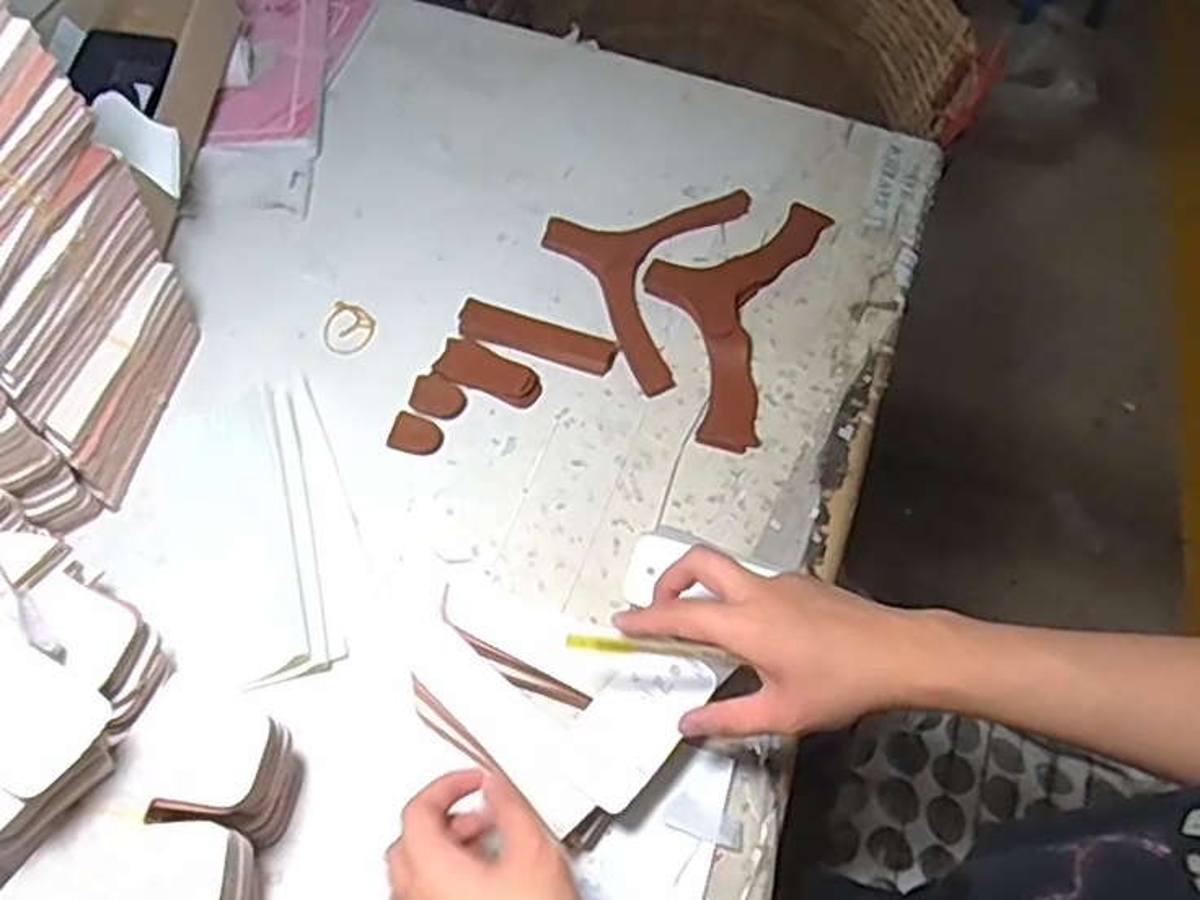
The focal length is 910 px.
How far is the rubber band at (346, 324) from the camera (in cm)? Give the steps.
Endpoints: (361, 307), (334, 353)
Physical size ≈ 4.2 cm
Size in the image = √((361 - 334)² + (353 - 307)²) = 53 px
Distance from the camera = focal length · physical size / size in the image = 910 · 4.2 / 53 = 72.1 cm
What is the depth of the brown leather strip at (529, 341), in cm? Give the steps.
Endpoints: (459, 315), (613, 361)
Physical size ≈ 12.5 cm
Size in the image = √((613 - 459)² + (361 - 315)²) = 161 px
Distance from the camera = focal length · physical size / size in the image = 910 · 12.5 / 161 = 70.7 cm
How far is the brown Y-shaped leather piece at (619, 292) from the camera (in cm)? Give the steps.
Endpoints: (550, 217), (742, 216)
Physical size ≈ 16.1 cm
Size in the image = √((742 - 550)² + (217 - 216)²) = 192 px
Distance from the camera = focal length · physical size / size in the image = 910 · 16.1 / 192 = 76.3 cm
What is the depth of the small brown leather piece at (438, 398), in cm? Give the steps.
Endpoints: (412, 387), (466, 406)
Physical size ≈ 4.2 cm
Size in the image = √((466 - 412)² + (406 - 387)²) = 57 px
Distance from the camera = focal length · physical size / size in the image = 910 · 4.2 / 57 = 67.1 cm
